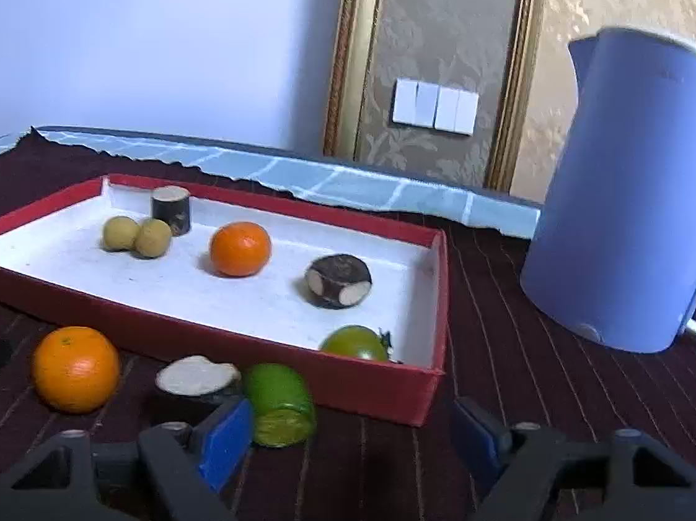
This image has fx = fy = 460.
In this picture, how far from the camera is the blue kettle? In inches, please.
~11 inches

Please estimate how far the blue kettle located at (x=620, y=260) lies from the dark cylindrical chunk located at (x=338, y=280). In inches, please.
~8 inches

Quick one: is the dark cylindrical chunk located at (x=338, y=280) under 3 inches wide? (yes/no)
yes

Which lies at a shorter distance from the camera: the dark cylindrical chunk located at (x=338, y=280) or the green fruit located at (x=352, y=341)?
the green fruit

